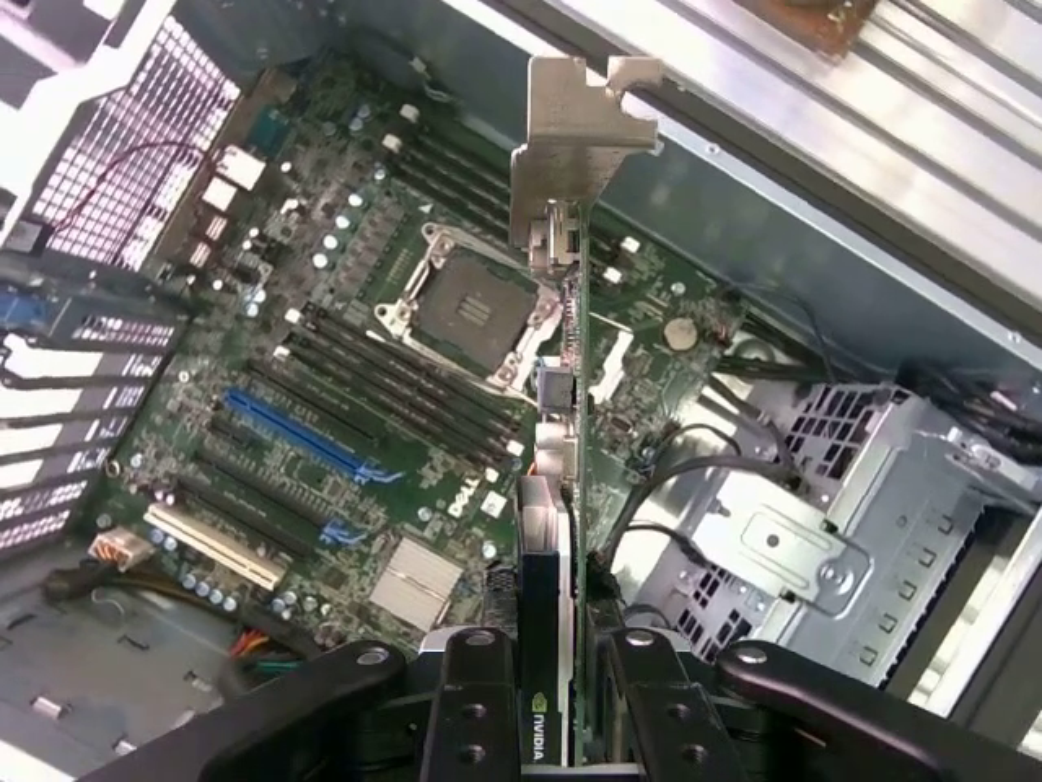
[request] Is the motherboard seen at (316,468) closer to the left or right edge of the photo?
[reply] left
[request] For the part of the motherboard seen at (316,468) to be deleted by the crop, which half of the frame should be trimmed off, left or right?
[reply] left
